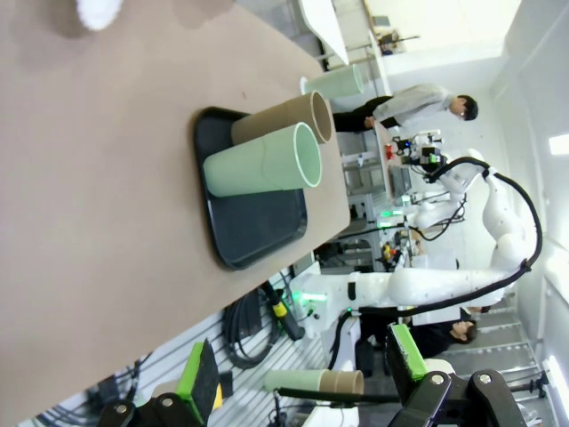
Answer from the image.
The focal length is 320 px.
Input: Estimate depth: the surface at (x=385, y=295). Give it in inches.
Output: roughly 35.0 in
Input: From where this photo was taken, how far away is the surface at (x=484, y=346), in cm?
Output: roughly 333.1 cm
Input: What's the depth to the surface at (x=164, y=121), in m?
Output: roughly 0.408 m
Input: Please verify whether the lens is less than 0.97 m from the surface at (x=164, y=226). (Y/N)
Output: Y
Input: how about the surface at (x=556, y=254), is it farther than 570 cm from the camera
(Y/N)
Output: N
